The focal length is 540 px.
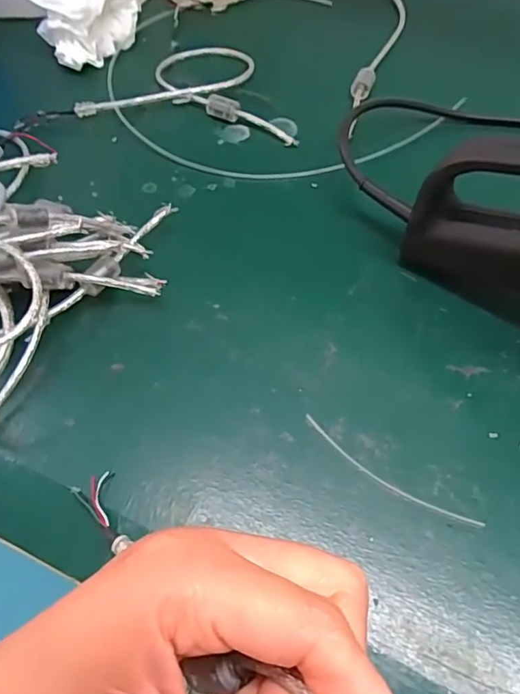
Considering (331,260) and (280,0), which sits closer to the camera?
(331,260)

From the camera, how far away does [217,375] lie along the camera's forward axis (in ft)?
1.08

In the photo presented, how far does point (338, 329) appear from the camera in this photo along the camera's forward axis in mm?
347

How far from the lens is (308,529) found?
279 mm

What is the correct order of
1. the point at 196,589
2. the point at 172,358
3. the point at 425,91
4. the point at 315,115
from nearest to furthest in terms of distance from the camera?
the point at 196,589 → the point at 172,358 → the point at 315,115 → the point at 425,91

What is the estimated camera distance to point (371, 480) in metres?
0.29

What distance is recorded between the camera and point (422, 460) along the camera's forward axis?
30.0 cm

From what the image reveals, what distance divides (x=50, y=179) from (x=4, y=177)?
0.03 metres

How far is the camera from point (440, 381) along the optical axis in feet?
1.07

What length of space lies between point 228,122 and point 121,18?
0.517 feet

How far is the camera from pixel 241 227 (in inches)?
15.50

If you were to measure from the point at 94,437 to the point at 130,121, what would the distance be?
10.97 inches

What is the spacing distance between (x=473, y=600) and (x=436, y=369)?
0.13 metres

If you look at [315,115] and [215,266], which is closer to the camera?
[215,266]

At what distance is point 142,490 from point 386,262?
0.22m

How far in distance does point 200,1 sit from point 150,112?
160 mm

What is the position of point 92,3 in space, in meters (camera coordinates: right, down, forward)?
(-0.143, -0.292, 0.468)

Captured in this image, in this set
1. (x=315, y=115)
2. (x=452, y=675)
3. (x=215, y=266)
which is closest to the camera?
(x=452, y=675)

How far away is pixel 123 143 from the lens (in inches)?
17.32

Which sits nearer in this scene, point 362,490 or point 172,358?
point 362,490

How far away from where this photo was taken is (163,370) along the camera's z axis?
0.33m

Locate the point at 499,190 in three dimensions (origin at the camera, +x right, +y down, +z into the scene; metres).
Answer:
(0.183, -0.119, 0.425)

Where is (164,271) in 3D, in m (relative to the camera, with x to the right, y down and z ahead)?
(-0.065, -0.051, 0.369)
